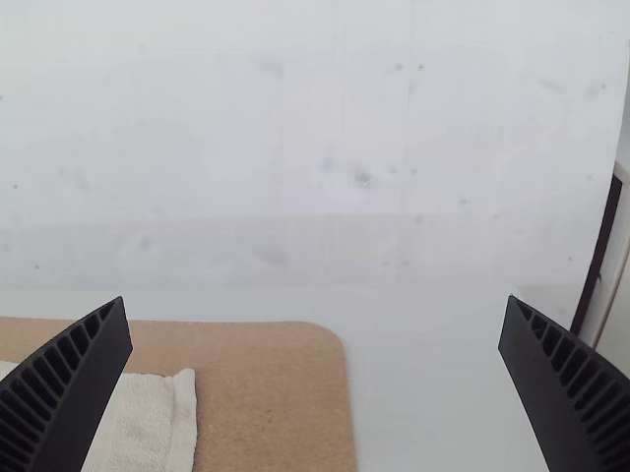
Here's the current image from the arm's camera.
Could you estimate how far the spot at (330, 320) is from the camera?
A: 18.3 inches B: 10.7 inches C: 6.2 inches D: 3.6 inches
Answer:
A
Could you estimate how far the spot at (526, 168) is from the camera?
A: 55.8 inches B: 108.9 inches C: 28.6 inches
Answer:
C
Could you estimate how far the spot at (438, 407) is from the camera?
A: 14.7 inches B: 2.9 inches C: 5.0 inches D: 8.6 inches
Answer:
A
Could you estimate how far the spot at (445, 85) is from the camera?
A: 25.9 inches B: 61.6 inches C: 39.9 inches
Answer:
A
Could you estimate how far the spot at (378, 363) is from the camera?
A: 16.4 inches B: 78.5 inches C: 35.9 inches D: 171.9 inches
Answer:
A
